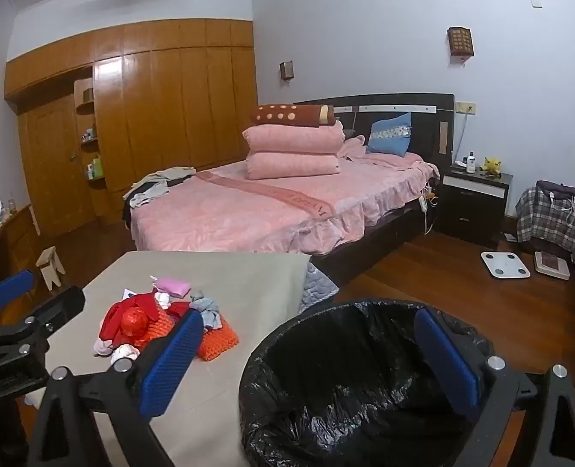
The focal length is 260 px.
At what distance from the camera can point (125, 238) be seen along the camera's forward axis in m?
2.39

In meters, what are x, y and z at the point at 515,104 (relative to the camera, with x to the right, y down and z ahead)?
(1.601, -0.940, 1.162)

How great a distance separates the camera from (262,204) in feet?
3.90

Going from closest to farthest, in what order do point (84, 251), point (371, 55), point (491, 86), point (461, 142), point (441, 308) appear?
point (441, 308), point (491, 86), point (461, 142), point (371, 55), point (84, 251)

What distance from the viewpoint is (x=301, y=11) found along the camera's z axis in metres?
2.37

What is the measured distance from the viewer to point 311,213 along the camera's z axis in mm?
1094

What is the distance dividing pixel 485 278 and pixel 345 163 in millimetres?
1234

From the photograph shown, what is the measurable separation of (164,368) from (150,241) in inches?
40.59

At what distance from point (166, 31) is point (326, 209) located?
3.35 metres

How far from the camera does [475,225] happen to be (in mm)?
1437

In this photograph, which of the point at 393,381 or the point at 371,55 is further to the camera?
the point at 371,55

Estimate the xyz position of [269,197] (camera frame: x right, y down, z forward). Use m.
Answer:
(-0.087, -0.177, 1.282)

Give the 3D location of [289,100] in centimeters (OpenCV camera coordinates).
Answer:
(0.2, -171.5, 309.7)

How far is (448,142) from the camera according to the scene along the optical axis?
167.8 centimetres

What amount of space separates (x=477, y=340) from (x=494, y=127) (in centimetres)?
191.4

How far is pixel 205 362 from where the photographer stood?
1.171 feet

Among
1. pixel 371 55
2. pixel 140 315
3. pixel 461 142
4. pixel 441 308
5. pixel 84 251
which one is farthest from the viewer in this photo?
pixel 84 251

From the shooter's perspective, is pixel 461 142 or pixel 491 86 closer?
pixel 491 86

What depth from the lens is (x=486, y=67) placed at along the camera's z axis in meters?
1.23

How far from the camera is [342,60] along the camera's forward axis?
2258 millimetres

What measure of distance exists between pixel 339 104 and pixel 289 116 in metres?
1.26

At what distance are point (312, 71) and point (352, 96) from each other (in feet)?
2.35

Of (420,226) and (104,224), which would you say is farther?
(104,224)
